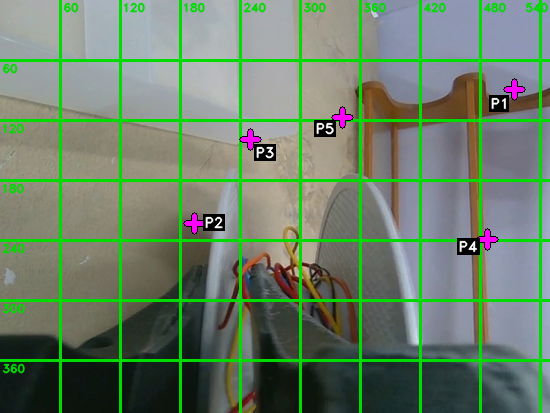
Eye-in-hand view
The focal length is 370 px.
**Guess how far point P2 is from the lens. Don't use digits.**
two hundred sixty-four millimetres

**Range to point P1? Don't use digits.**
six hundred sixty-one millimetres

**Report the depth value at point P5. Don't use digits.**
five hundred forty-four millimetres

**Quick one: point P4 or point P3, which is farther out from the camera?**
point P4

